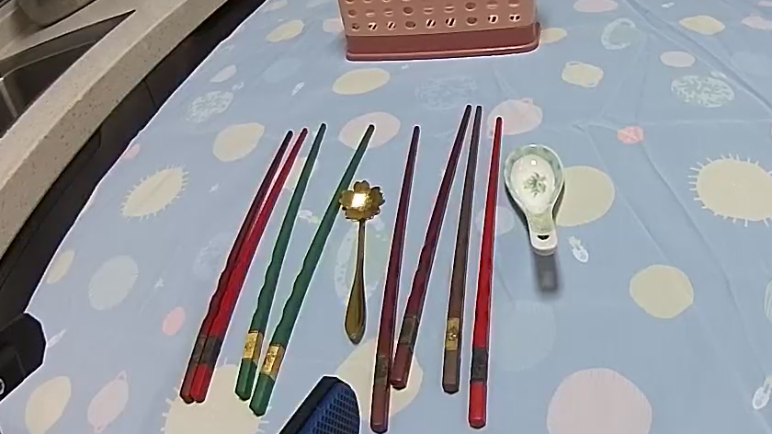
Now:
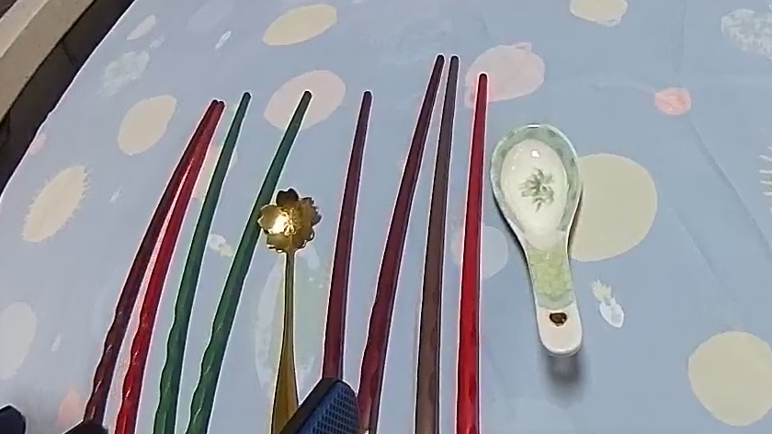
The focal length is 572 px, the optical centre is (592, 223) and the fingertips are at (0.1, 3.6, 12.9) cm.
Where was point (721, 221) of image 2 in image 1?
[658, 205]
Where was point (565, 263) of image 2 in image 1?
[552, 226]
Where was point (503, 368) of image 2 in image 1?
[507, 283]
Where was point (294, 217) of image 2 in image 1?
[366, 198]
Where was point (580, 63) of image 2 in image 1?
[567, 112]
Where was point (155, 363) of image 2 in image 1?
[252, 288]
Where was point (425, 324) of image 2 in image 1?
[457, 258]
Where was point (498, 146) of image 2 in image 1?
[509, 157]
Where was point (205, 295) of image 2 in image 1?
[296, 246]
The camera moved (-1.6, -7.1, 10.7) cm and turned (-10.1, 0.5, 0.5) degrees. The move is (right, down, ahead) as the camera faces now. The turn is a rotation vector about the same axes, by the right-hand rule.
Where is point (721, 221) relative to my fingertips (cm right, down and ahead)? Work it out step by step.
Same point in image 1: (658, 205)
Lens distortion: small
With the camera's turn undone = (658, 205) rotated by (10.1, -0.5, -0.5) degrees = (654, 102)
Shift in y = 102 − 221 = -119 px
Pixels from centre = 102 − 223 = -121 px
Depth = (focal length × move down − pixels from centre × move ahead) / shift = (572 × (-7.1) − (-121) × 10.7) / (-119) = (-4061.2 − (-1294.7)) / (-119) = -2766.5 / (-119) = 23.2 cm
Right of the camera = (x − centre x) × depth / focal length = (721 − 592) × 23.2 / 572 = 5.2 cm
Down from the camera = (y − centre y) × depth / focal length = (221 − 223) × 23.2 / 572 = -0.1 cm
Offset = (right, down, depth) − fingertips = (5.2, -0.1, 23.2) − (0.1, 3.6, 12.9) = (5.1, -3.7, 10.3) cm
Would the fingertips close on that exact spot? no
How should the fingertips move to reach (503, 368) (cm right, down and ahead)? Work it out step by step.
Same point in image 1: (507, 283)
Lens distortion: small
With the camera's turn undone = (507, 283) rotated by (10.1, -0.5, -0.5) degrees = (502, 183)
Shift in y = 183 − 368 = -185 px
Pixels from centre = 183 − 223 = -40 px
Depth = (focal length × move down − pixels from centre × move ahead) / shift = (572 × (-7.1) − (-40) × 10.7) / (-185) = (-4061.2 − (-428)) / (-185) = -3633.2 / (-185) = 19.6 cm
Right of the camera = (x − centre x) × depth / focal length = (503 − 592) × 19.6 / 572 = -3.0 cm
Down from the camera = (y − centre y) × depth / focal length = (368 − 223) × 19.6 / 572 = 5.0 cm
Offset = (right, down, depth) − fingertips = (-3.0, 5.0, 19.6) − (0.1, 3.6, 12.9) = (-3.1, 1.4, 6.7) cm
Would the fingertips close on that exact spot? no
